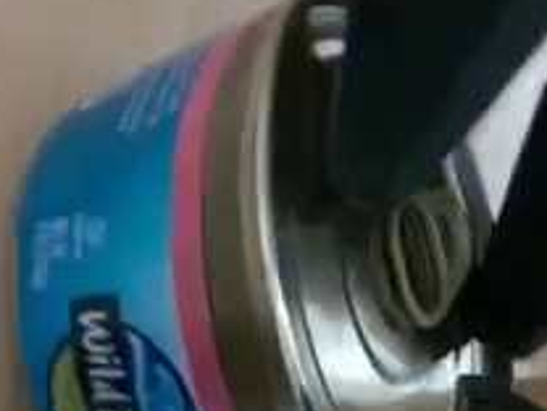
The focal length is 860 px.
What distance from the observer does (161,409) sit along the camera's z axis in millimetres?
116

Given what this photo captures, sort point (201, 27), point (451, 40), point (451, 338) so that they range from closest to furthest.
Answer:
point (451, 40)
point (451, 338)
point (201, 27)

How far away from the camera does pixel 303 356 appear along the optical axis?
0.110 m

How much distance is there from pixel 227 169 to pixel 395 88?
0.99 inches

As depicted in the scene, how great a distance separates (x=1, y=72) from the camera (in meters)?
0.140

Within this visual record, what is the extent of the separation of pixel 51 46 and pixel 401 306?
7.4cm

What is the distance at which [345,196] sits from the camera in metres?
0.124

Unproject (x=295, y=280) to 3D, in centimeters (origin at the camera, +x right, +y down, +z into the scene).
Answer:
(0.2, 1.0, 11.3)

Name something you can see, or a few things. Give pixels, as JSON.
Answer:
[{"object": "pink band", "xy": [209, 354]}]

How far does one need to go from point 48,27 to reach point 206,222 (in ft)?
0.191

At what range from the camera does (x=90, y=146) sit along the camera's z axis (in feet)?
0.433

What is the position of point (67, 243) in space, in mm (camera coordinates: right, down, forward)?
(-31, 6, 126)

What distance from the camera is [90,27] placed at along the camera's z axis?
0.157m

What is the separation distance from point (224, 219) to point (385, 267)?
31mm

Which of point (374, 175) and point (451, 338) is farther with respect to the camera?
point (451, 338)

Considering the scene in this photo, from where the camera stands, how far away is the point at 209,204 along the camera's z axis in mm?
114

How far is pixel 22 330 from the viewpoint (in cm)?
12.9
